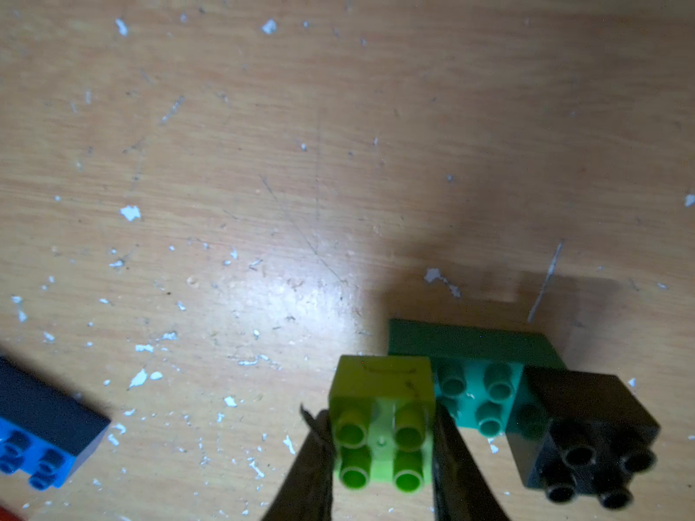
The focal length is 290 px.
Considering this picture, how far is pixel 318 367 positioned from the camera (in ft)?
0.434

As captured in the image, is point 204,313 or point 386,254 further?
point 204,313

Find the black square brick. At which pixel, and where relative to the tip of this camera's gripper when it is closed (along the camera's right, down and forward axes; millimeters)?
(591, 429), offset (60, -5, -18)

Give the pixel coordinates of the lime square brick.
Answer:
[381,384]

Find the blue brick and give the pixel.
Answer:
(19, 420)

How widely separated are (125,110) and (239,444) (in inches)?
5.84

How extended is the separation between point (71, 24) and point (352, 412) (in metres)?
0.137

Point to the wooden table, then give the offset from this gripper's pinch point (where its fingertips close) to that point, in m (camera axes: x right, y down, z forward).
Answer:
(266, 180), offset (-0.037, -0.076, 0.009)

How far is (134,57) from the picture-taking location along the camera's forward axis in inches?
3.82

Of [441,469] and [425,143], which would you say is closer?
[441,469]

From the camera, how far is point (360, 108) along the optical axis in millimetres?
91

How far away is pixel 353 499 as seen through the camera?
16.4 centimetres

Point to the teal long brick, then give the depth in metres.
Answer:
(477,387), 0.099 metres

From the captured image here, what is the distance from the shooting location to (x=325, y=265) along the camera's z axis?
11.3 centimetres

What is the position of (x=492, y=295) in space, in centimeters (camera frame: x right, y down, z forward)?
(5.6, 1.3, 10.6)

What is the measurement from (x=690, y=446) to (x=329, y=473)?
165 millimetres

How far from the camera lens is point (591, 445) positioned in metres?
0.076

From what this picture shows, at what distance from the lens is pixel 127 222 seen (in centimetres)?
12.0

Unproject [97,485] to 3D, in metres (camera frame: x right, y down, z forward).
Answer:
(-0.150, 0.127, 0.192)

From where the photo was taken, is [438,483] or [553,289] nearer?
[438,483]

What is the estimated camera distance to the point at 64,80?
4.07 inches

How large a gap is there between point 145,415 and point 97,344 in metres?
0.043
